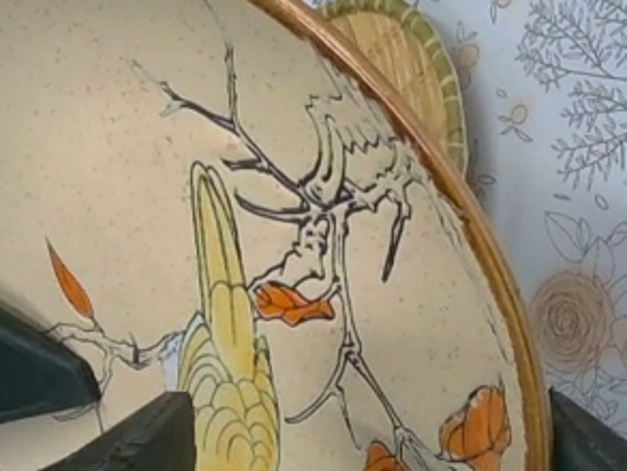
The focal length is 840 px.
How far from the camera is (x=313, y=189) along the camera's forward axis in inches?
5.74

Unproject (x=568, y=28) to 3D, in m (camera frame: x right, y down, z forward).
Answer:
(0.099, -0.080, 0.326)

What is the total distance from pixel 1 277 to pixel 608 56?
22.2 centimetres

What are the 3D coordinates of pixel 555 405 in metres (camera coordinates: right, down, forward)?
(0.038, 0.027, 0.129)

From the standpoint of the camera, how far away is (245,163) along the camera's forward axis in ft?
0.515

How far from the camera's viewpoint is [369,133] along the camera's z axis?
128mm

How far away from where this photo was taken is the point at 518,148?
1.124 ft

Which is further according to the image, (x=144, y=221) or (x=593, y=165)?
(x=593, y=165)

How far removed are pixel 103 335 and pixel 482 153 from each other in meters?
0.198

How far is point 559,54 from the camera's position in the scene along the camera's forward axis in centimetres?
32.8

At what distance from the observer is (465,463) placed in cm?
13.9

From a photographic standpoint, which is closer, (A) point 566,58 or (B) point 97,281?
(B) point 97,281

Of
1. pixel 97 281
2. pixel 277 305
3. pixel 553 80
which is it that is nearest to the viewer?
pixel 277 305

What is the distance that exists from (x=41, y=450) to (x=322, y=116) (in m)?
0.157

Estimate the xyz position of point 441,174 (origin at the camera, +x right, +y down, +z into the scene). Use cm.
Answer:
(1.8, -0.9, 11.9)

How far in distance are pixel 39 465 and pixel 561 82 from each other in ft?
0.760

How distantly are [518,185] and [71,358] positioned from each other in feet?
0.638

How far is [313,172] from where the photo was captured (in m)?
0.144

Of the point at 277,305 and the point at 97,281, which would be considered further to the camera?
the point at 97,281

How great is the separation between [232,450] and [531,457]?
89 mm

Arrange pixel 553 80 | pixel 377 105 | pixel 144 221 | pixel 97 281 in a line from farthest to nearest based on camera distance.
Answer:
pixel 553 80 → pixel 97 281 → pixel 144 221 → pixel 377 105

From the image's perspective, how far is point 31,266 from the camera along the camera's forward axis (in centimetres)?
22.5

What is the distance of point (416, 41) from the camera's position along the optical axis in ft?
1.219
